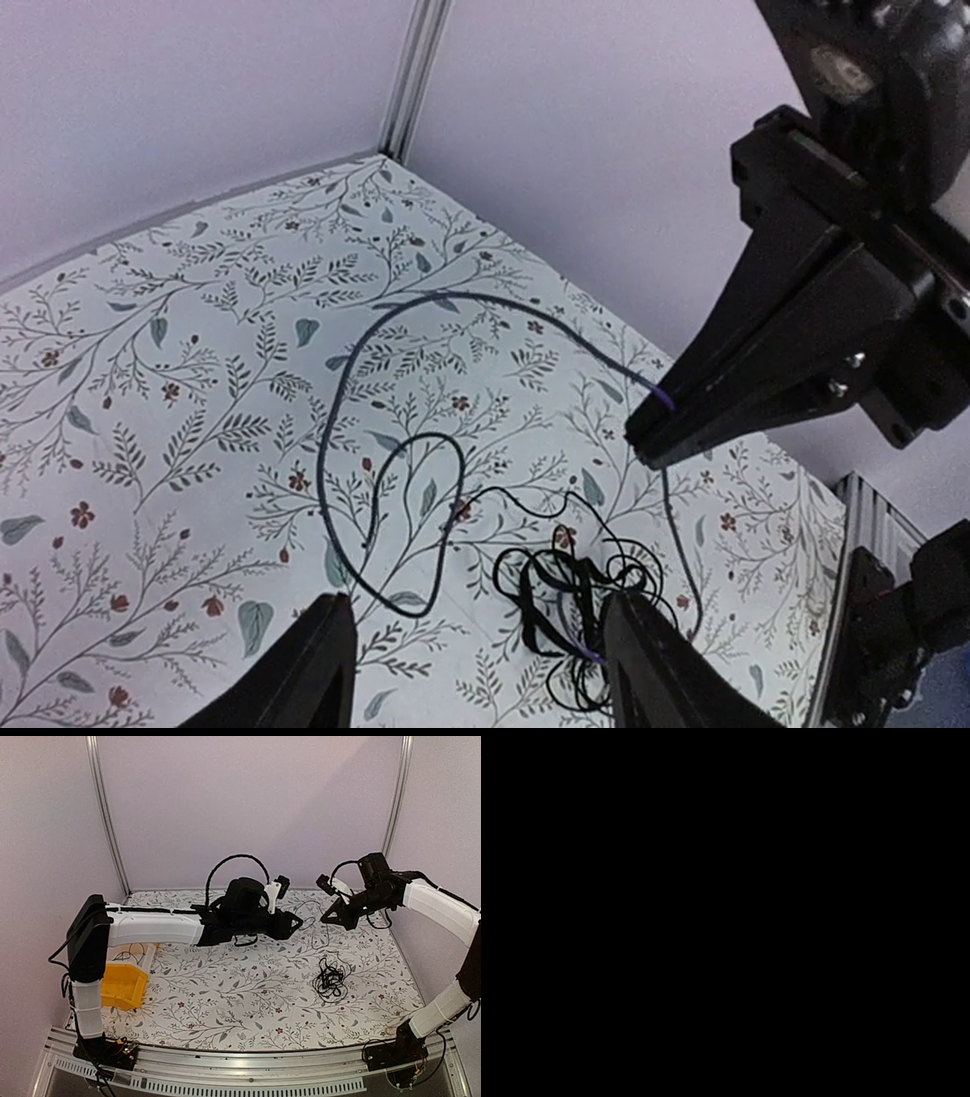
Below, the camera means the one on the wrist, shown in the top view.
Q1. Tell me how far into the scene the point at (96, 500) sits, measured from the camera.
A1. 24.5 centimeters

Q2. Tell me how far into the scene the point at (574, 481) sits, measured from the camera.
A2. 37.3 centimeters

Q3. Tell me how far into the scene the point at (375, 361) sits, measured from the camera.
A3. 39.1 centimeters

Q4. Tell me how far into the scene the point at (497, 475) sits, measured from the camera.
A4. 35.8 centimeters

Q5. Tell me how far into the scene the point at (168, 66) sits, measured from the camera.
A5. 34.8 centimeters

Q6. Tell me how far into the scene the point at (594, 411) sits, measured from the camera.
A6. 43.1 centimeters

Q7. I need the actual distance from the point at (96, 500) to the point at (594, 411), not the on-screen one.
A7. 38.0 centimeters

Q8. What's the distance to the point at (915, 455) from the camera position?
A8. 44.2 centimeters

